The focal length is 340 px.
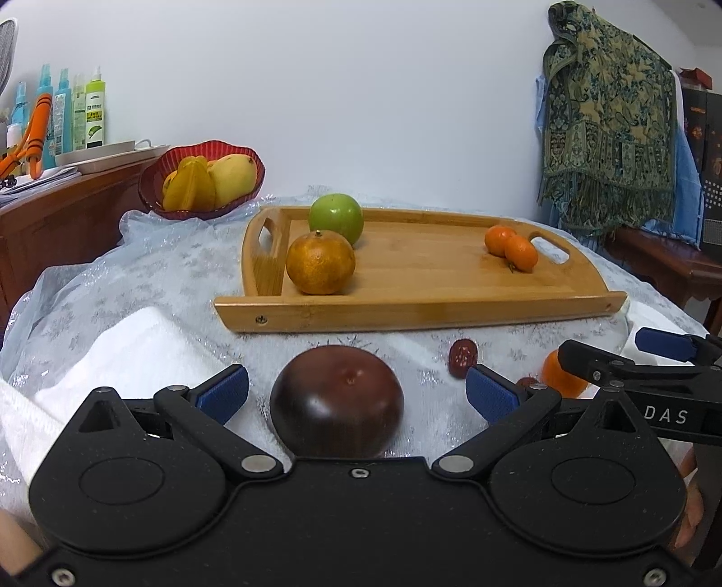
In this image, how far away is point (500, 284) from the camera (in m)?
0.316

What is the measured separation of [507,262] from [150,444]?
0.388m

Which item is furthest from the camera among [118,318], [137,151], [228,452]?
[137,151]

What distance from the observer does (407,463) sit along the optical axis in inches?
2.43

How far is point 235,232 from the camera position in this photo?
0.416 m

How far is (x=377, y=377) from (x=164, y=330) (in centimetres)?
12.3

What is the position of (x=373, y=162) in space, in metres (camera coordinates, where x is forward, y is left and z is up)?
(0.752, -0.034, 0.283)

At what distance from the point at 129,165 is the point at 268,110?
0.336 meters

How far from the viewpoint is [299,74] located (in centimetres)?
63.8

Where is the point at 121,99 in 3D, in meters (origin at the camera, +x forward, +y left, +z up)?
(0.576, 0.580, 0.450)

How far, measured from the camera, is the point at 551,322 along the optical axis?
0.895 feet

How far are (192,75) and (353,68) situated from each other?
371mm

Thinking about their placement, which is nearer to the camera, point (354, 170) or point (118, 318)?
point (118, 318)

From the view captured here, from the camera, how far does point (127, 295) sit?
0.267 meters

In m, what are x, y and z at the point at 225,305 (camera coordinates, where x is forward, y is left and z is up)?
(0.213, 0.089, -0.015)

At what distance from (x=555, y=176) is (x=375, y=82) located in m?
0.496

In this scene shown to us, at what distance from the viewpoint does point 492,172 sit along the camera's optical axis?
79.4 centimetres

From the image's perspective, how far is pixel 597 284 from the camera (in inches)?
11.61

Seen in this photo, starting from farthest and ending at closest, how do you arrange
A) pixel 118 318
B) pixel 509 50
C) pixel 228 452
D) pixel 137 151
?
pixel 509 50
pixel 137 151
pixel 118 318
pixel 228 452

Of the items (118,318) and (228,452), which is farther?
(118,318)

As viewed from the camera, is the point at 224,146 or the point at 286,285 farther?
the point at 224,146

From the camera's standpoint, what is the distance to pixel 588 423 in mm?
66

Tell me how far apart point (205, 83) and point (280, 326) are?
0.685 m
